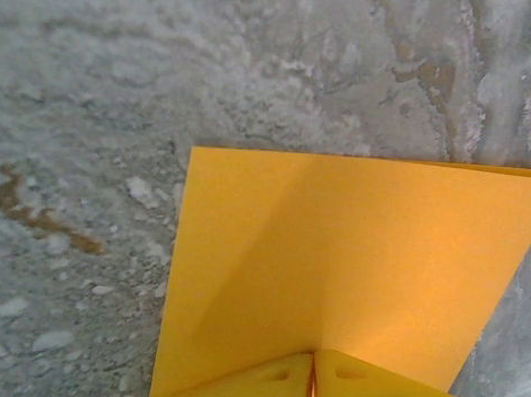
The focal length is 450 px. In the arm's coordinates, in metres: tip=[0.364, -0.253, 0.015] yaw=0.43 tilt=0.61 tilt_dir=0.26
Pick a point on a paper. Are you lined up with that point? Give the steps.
Paper: at (380, 261)
Where the gripper would land if lowered straight down: (307, 373)
Gap right in the image ≈ 0.016 m
Gap up in the image ≈ 0.025 m
Image right, in the arm's axes = (cos(yaw), sin(yaw)) = (cos(0.43), sin(0.43)) = (0.909, 0.417)
Image up, in the arm's axes = (-sin(yaw), cos(yaw)) = (-0.417, 0.909)
Move = gap right * image right + gap up * image up = 0.016 * (0.909, 0.417) + 0.025 * (-0.417, 0.909) = (0.004, 0.029) m
Goal = tip + move = (0.364, -0.253) + (0.004, 0.029) = (0.368, -0.224) m
Length of the move = sqrt(0.004^2 + 0.029^2) = 0.029 m
Lined up (within 0.02 m)? 0.029 >= 0.02, so no
